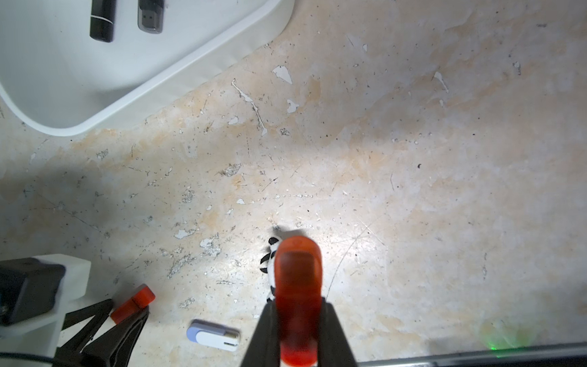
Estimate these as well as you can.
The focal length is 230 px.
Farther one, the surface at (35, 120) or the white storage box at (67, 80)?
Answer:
The white storage box at (67, 80).
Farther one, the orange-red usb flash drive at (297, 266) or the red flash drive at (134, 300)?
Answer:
The red flash drive.
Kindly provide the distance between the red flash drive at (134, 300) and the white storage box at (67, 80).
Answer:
About 22.3 centimeters.
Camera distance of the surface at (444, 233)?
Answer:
About 22.7 centimeters.
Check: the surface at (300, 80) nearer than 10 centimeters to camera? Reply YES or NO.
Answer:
NO.
